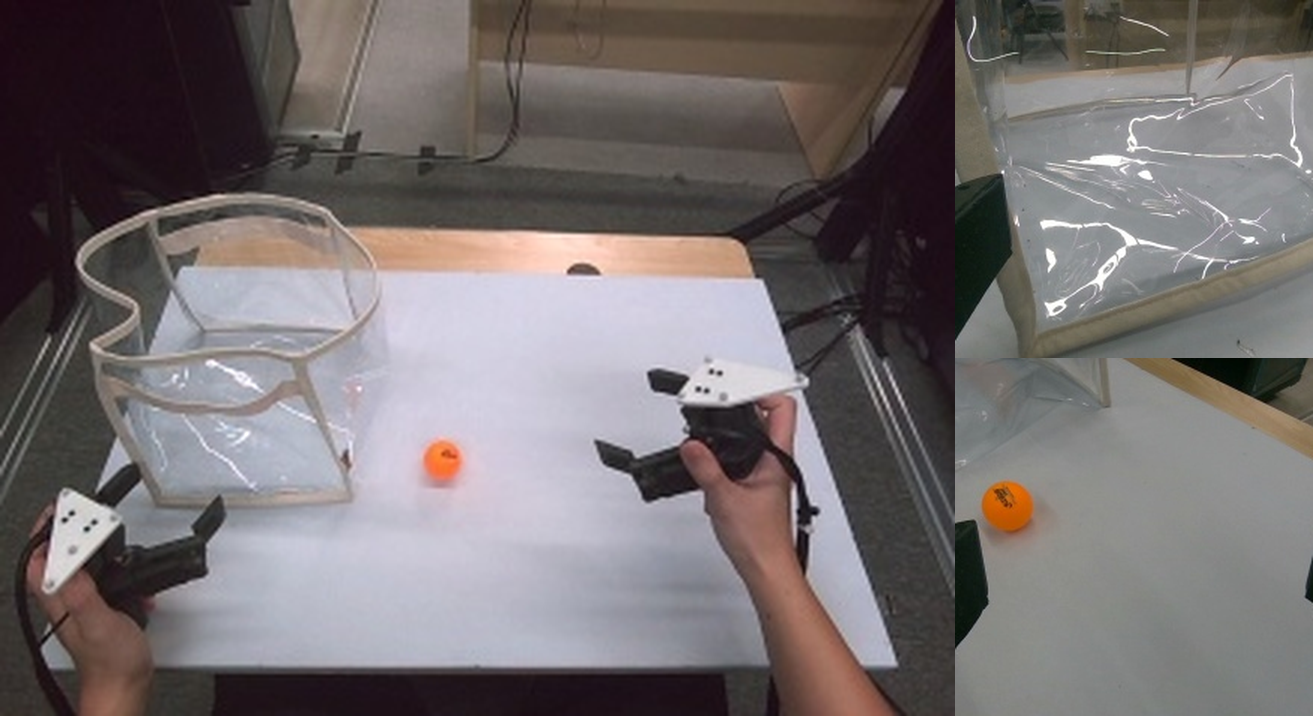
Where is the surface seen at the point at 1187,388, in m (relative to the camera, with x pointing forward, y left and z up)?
(0.487, -0.079, 0.220)

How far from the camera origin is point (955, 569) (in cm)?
7.3

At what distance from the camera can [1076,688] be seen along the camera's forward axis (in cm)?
19.7

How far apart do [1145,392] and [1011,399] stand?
0.174 m

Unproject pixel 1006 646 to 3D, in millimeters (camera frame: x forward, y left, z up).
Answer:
(210, 83, -72)

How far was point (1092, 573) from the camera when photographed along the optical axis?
0.819 ft

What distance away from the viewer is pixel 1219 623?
0.755ft

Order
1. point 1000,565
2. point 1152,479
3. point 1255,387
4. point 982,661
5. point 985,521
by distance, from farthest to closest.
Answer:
point 1255,387 → point 1152,479 → point 985,521 → point 1000,565 → point 982,661

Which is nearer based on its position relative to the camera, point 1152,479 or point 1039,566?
point 1039,566

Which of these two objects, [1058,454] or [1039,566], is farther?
[1058,454]

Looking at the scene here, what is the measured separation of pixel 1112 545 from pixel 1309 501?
7.63 inches

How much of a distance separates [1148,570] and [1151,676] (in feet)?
0.259

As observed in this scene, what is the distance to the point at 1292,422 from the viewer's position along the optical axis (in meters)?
0.439

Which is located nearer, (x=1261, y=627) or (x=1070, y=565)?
(x=1261, y=627)

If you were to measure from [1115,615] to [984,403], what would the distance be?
12.96 inches

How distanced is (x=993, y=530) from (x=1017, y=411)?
0.190 m

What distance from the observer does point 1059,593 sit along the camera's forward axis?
237mm

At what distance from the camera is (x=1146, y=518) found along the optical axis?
291 millimetres

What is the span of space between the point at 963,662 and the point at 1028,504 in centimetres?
12.2

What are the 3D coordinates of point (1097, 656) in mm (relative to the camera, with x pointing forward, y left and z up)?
(210, 24, -77)

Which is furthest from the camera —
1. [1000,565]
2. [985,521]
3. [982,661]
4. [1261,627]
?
[985,521]

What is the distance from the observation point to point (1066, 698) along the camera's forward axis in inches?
7.59

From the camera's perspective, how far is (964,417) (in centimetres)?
37.8
